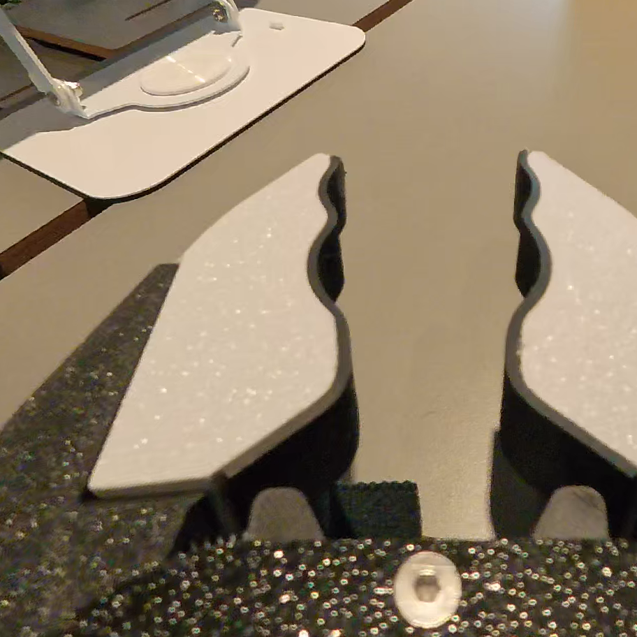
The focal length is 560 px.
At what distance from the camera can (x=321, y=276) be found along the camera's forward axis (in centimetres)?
9.6

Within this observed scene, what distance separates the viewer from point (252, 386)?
0.079 meters

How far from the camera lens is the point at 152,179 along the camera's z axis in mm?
323

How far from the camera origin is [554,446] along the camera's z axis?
6.9cm

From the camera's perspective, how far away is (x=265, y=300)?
90mm

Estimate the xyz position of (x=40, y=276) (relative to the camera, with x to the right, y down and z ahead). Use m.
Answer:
(-0.125, -0.026, 0.295)

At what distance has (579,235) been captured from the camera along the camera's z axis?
92 millimetres

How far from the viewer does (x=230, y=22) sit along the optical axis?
0.423 metres

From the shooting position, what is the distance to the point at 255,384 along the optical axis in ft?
0.259

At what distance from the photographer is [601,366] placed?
0.239 ft
